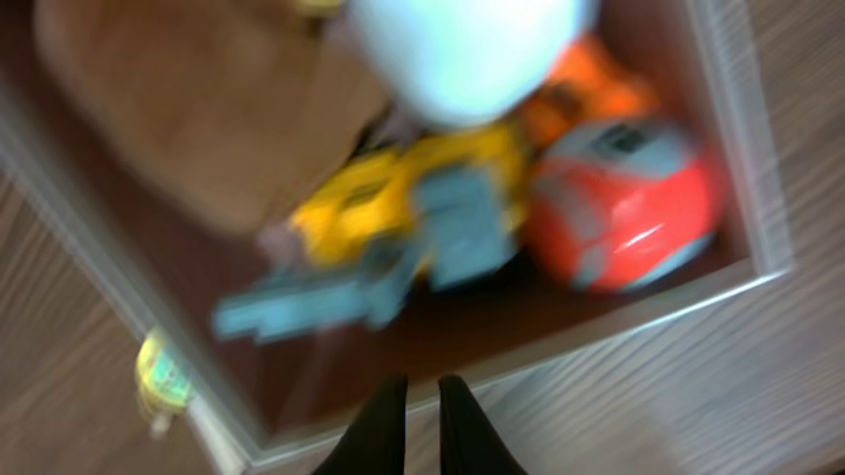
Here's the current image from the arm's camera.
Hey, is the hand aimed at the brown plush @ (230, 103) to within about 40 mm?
no
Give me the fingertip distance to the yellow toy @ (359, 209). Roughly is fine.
77 mm
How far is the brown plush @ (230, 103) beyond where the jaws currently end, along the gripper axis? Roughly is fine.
64 mm
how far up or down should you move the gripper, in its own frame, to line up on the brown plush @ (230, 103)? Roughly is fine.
up by 52 mm
